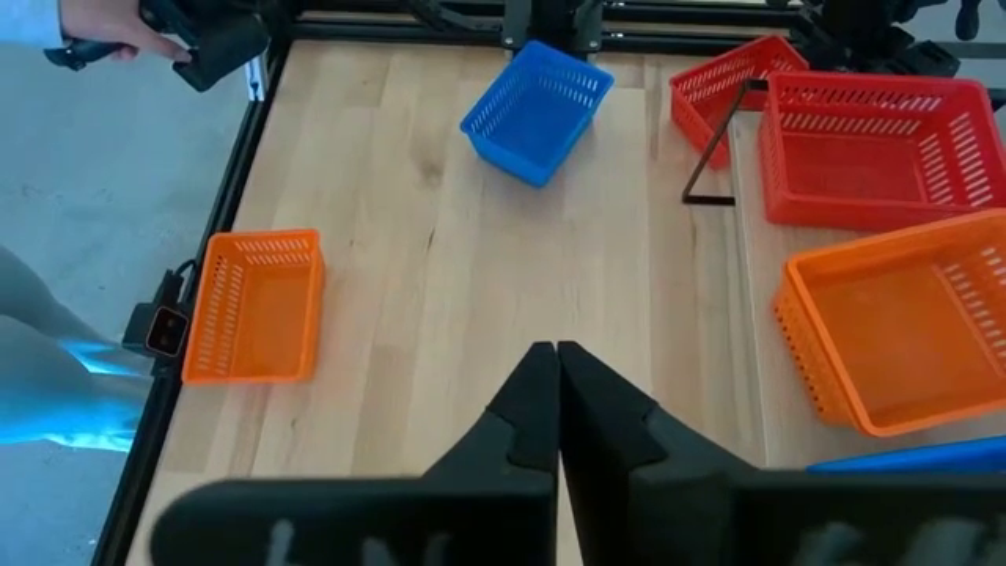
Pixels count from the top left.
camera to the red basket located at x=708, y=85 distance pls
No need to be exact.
Around 59 cm.

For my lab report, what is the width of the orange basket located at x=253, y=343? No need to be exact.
Approximately 12 cm.

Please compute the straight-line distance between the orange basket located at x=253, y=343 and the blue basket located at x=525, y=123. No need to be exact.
I get 40 cm.

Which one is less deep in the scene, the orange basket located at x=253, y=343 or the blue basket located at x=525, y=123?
It looks like the orange basket is nearer.

